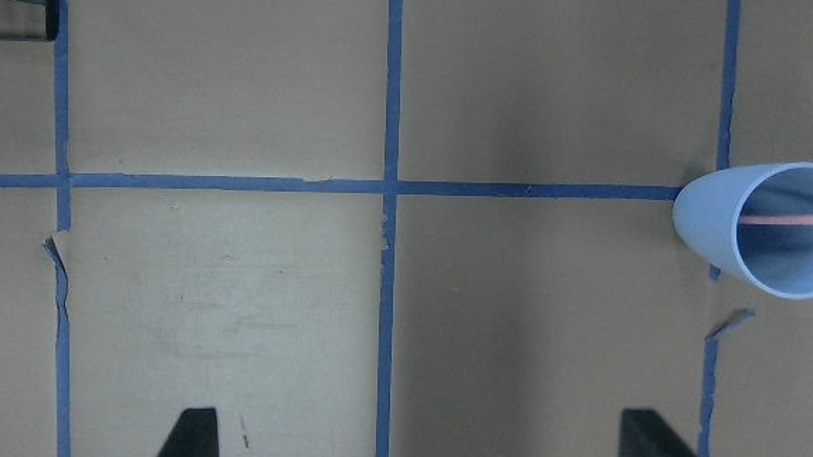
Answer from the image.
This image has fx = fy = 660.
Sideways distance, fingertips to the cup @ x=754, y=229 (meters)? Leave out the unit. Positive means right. +0.267
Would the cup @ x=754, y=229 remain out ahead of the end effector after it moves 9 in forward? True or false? True
